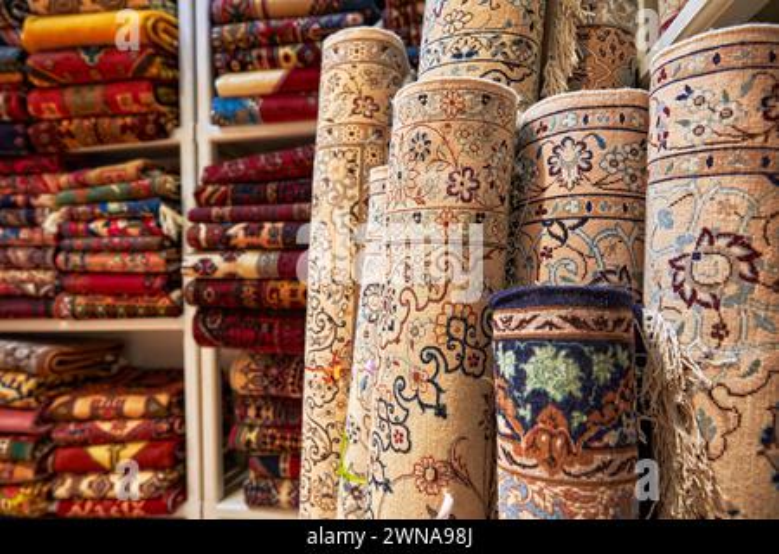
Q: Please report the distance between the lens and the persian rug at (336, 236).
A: 139 cm
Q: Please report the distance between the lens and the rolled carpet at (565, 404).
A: 89 cm
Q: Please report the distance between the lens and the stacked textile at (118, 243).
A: 200 cm
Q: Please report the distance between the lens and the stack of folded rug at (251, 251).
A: 188 cm
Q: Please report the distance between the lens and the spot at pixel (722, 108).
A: 96 cm
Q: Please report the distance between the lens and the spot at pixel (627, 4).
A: 135 cm
